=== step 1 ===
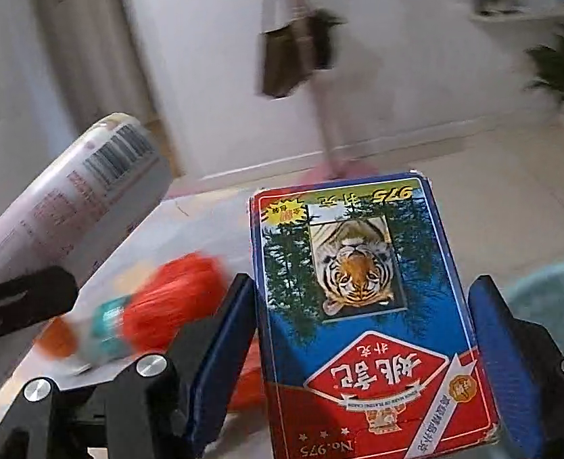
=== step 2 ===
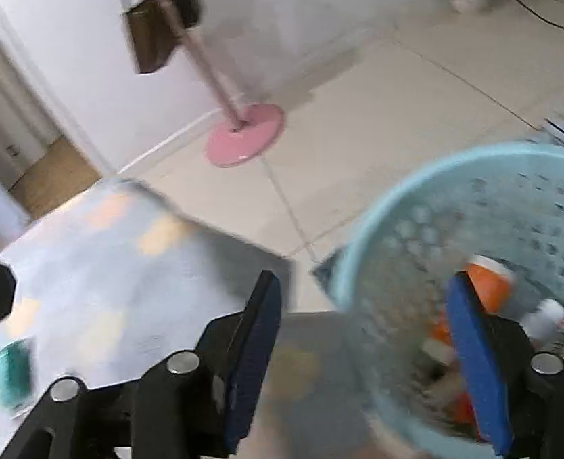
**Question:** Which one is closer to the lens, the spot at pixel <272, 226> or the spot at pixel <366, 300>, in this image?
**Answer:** The spot at pixel <366, 300>

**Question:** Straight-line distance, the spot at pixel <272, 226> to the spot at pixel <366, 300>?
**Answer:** Around 1017 millimetres

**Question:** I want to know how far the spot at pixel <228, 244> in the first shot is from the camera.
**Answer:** Around 390 millimetres

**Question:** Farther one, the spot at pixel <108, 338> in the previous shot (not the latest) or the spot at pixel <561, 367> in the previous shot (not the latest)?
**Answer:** The spot at pixel <108, 338> in the previous shot (not the latest)

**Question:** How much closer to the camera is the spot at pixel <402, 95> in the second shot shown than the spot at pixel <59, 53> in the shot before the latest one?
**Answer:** 1233 millimetres

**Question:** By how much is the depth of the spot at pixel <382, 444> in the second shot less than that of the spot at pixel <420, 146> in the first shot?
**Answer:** 1619 millimetres

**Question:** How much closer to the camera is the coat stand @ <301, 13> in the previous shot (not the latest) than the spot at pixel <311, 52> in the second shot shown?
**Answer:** 452 millimetres

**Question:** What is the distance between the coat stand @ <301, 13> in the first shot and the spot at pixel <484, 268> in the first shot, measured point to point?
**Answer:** Around 1062 millimetres

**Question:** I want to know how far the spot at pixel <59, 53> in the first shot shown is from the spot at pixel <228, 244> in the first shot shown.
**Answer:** Around 3144 millimetres

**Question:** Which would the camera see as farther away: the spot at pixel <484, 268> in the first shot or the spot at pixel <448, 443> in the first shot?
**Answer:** The spot at pixel <484, 268> in the first shot

